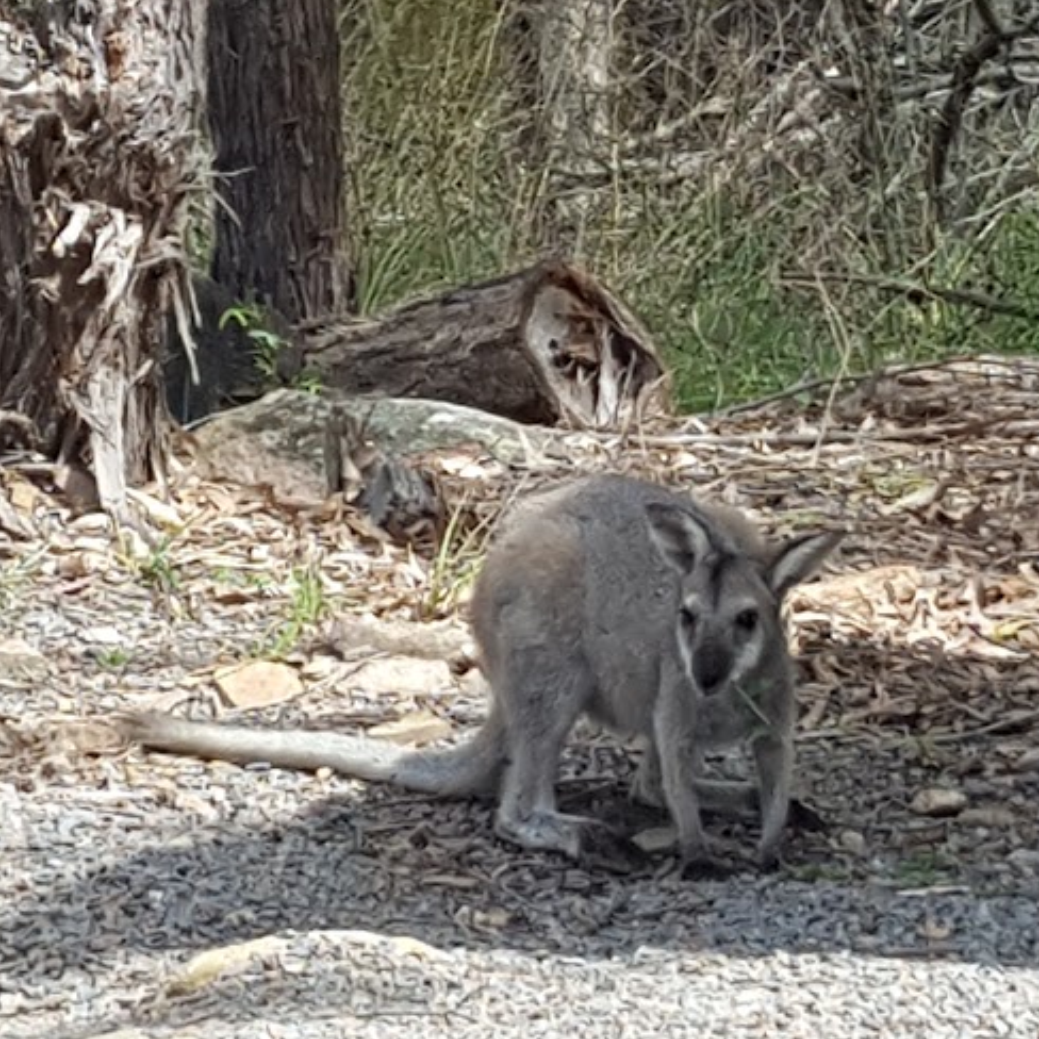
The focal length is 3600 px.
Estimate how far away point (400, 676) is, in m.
7.523
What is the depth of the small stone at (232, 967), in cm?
571.1
